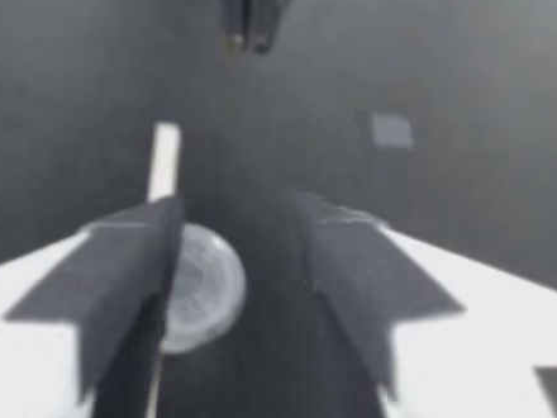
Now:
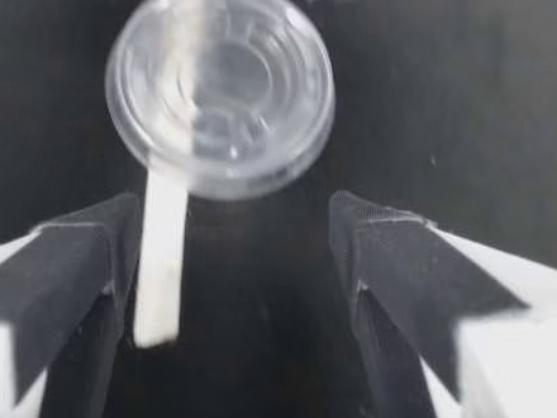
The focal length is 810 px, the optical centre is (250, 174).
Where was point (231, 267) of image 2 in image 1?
[186, 397]
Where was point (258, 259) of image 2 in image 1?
[203, 391]
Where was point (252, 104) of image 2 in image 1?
[195, 289]
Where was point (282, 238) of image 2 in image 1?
[218, 379]
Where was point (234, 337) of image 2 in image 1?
out of view
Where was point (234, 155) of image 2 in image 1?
[187, 321]
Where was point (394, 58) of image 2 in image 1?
[287, 268]
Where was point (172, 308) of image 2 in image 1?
out of view
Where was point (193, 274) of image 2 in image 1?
[162, 401]
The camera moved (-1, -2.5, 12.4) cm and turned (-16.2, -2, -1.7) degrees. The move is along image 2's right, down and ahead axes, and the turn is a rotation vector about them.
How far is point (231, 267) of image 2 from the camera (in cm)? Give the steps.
Match in image 1: (186, 397)
Lens distortion: small
Corrected for the turn = (186, 397) rotated by (16.2, 2, 1.7) degrees = (213, 161)
Parallax in y = 161 − 267 = -106 px
Pixels from centre = 161 − 174 = -13 px
Depth = (focal length × move down − pixels from centre × move ahead) / parallax = (810 × (-2.5) − (-13) × 12.4) / (-106) = (-2025 − (-161.2)) / (-106) = -1863.8 / (-106) = 17.6 cm
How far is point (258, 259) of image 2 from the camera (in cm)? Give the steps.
Match in image 1: (203, 391)
Lens distortion: small
Corrected for the turn = (203, 391) rotated by (16.2, 2, 1.7) degrees = (230, 156)
Parallax in y = 156 − 259 = -103 px
Pixels from centre = 156 − 174 = -18 px
Depth = (focal length × move down − pixels from centre × move ahead) / parallax = (810 × (-2.5) − (-18) × 12.4) / (-103) = (-2025 − (-223.2)) / (-103) = -1801.8 / (-103) = 17.5 cm
